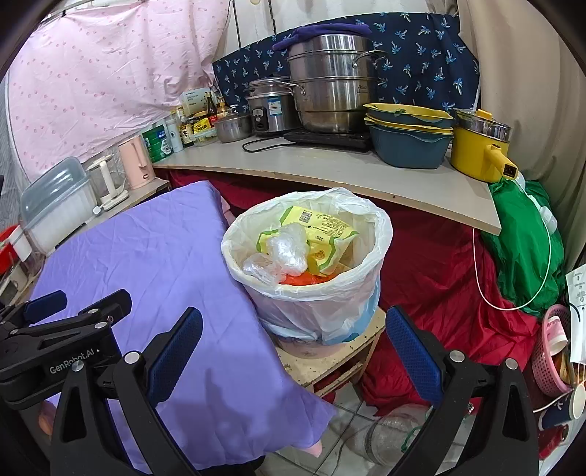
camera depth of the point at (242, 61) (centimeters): 92.8
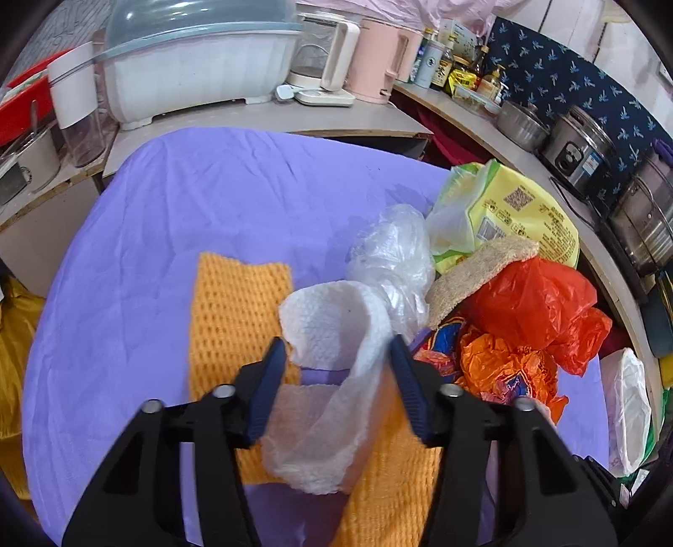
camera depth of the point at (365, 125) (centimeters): 46.4
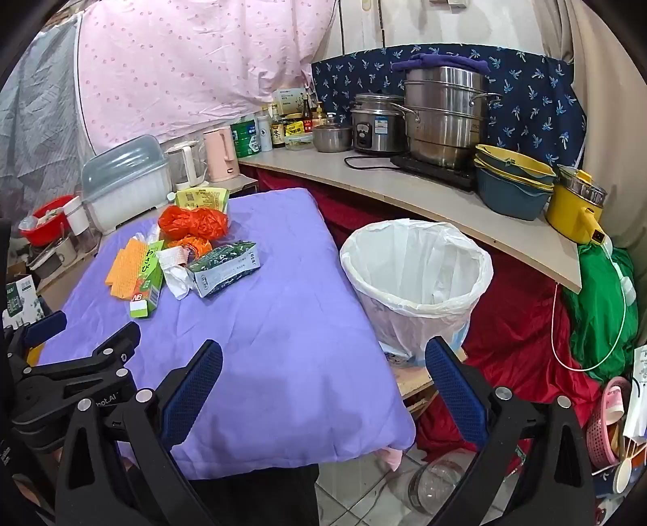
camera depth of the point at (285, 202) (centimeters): 65.6
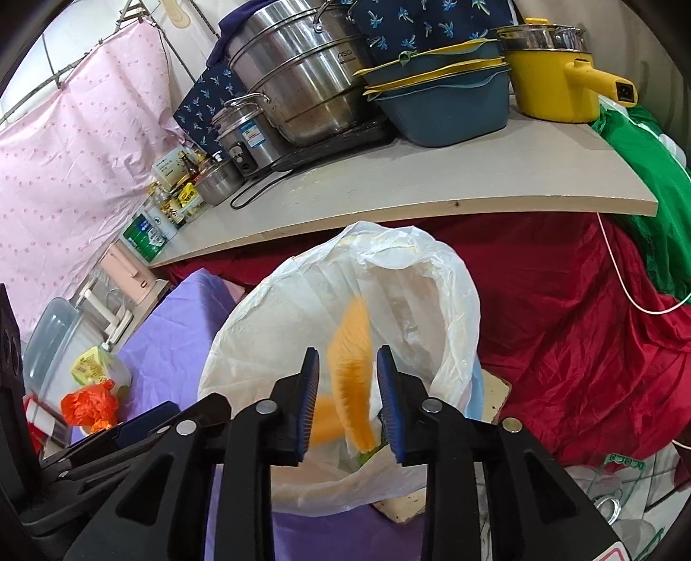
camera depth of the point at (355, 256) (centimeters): 26.6
